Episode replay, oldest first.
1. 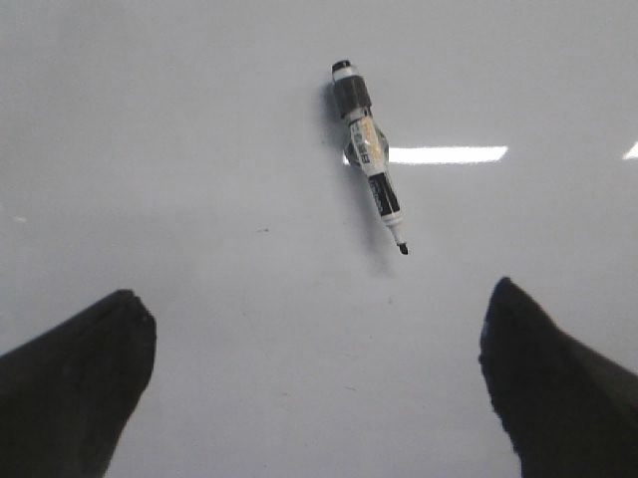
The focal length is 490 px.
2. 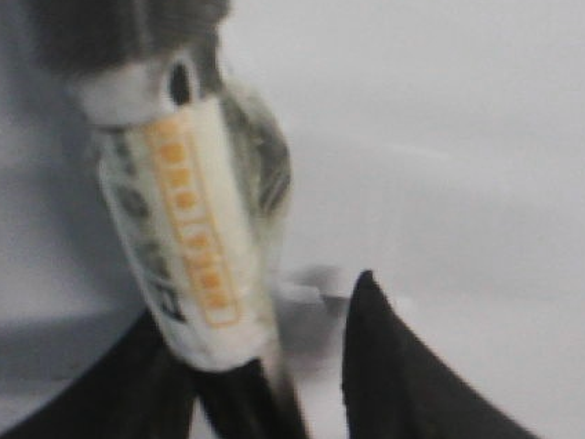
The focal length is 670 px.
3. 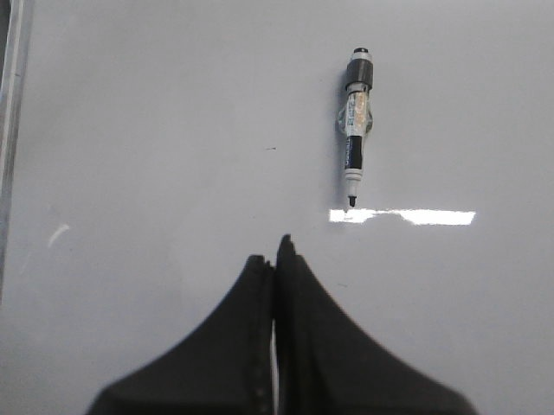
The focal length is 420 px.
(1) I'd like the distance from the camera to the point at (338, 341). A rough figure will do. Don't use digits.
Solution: eight centimetres
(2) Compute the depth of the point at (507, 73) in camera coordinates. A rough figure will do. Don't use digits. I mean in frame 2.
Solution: eleven centimetres
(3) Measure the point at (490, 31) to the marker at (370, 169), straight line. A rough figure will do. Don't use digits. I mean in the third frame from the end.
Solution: fourteen centimetres
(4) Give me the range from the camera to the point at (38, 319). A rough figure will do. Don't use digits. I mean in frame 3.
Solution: thirty-seven centimetres
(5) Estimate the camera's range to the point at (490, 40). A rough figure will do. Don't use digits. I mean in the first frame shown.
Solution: thirty-five centimetres
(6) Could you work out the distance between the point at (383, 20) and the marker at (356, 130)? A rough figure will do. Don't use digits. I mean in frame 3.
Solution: twelve centimetres
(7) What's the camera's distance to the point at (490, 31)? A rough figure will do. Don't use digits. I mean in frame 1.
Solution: thirty-five centimetres
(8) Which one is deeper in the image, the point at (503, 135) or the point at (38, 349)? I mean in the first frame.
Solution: the point at (503, 135)
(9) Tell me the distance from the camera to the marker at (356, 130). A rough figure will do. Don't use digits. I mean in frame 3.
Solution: thirty-six centimetres
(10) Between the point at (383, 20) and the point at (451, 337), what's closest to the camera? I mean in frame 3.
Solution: the point at (451, 337)
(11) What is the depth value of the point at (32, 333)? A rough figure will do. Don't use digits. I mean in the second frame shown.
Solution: thirteen centimetres
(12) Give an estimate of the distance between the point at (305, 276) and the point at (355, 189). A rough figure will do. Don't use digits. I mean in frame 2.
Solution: two centimetres
